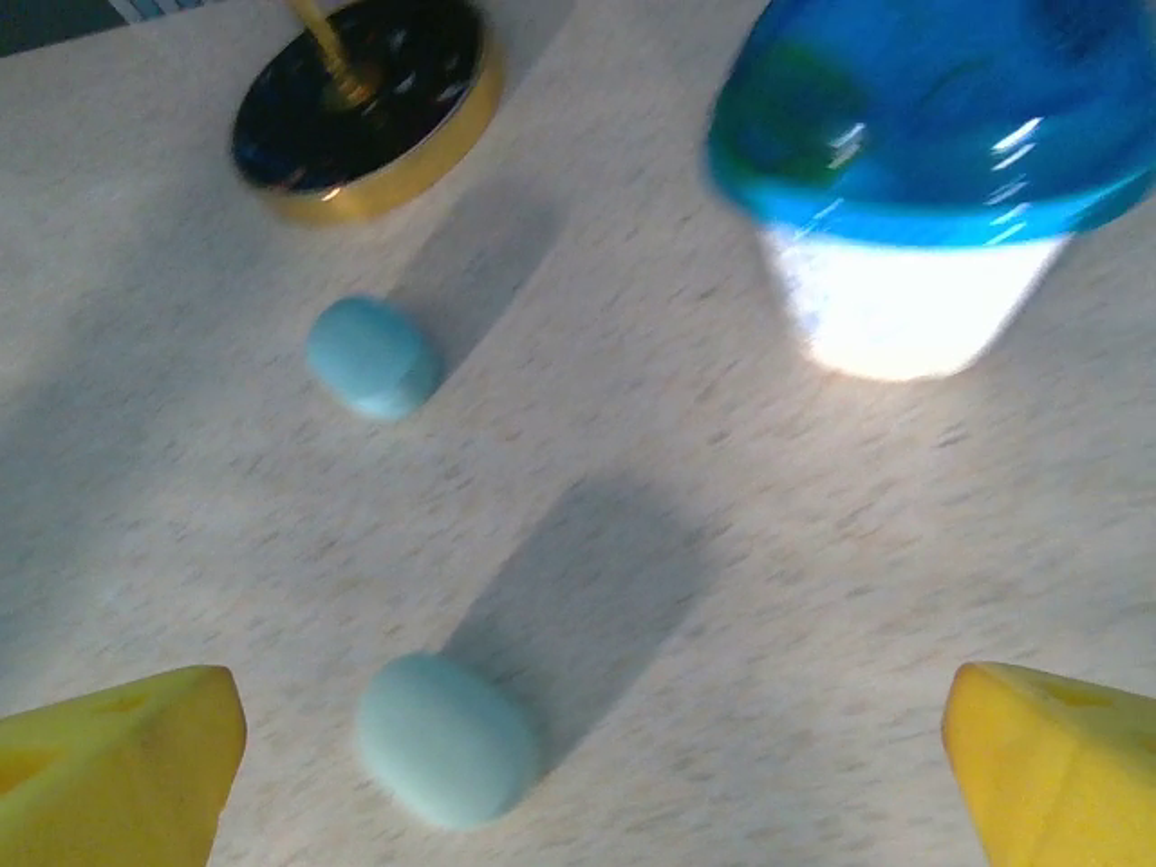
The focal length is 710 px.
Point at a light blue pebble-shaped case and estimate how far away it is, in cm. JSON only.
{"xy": [443, 739], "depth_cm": 20.8}
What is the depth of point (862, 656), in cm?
20.7
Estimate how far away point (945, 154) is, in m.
0.152
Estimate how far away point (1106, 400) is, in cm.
21.5
